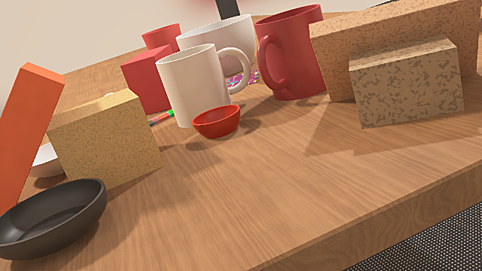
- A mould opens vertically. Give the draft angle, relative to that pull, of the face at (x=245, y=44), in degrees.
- roughly 12 deg
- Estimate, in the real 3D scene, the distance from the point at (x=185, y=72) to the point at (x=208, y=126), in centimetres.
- roughly 9 cm
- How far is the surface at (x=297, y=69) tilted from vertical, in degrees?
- roughly 0 deg
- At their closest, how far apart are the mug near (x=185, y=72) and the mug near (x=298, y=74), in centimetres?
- roughly 2 cm
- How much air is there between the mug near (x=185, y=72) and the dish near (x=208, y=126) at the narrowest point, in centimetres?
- roughly 2 cm
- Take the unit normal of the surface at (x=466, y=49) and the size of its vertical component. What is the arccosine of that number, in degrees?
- roughly 58 deg
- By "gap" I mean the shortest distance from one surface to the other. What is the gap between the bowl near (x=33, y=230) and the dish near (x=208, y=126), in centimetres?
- roughly 12 cm
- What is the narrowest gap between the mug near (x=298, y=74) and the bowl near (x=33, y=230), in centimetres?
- roughly 21 cm
